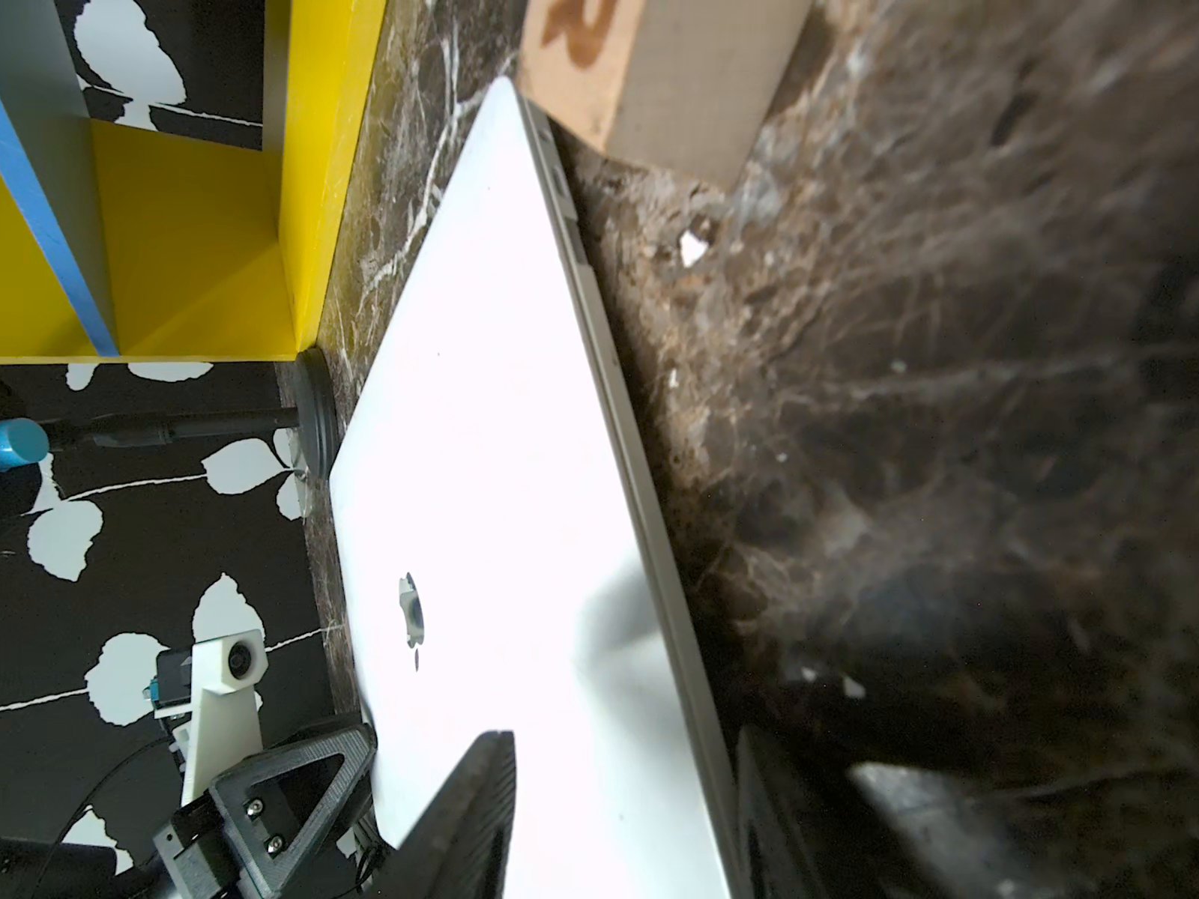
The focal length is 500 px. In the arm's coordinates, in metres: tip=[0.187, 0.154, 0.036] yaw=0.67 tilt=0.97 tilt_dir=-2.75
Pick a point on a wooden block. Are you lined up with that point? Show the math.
Wooden block: pixel (655, 76)
Spot straight below the gripper: (673, 719)
Offset right in the picture ≈ 0.005 m (as if seen from straight overhead; perspective puts the point's pixel left of the landing spot)
Offset up in the picture ≈ 0.102 m
Picture right, in the arm's axes = (cos(yaw), sin(yaw)) = (cos(0.67), sin(0.67)) = (0.784, 0.621)
Picture up, in the arm's axes = (-sin(yaw), cos(yaw)) = (-0.621, 0.784)
Move = offset right · picture right + offset up · picture up = 0.005 · (0.784, 0.621) + 0.102 · (-0.621, 0.784) = (-0.059, 0.083) m
Goal = tip + move = (0.187, 0.154) + (-0.059, 0.083) = (0.128, 0.237) m
Length of the move = √((-0.059)² + 0.083²) = 0.102 m
Lined up (within 0.02 m)? 0.102 ≥ 0.02, so no
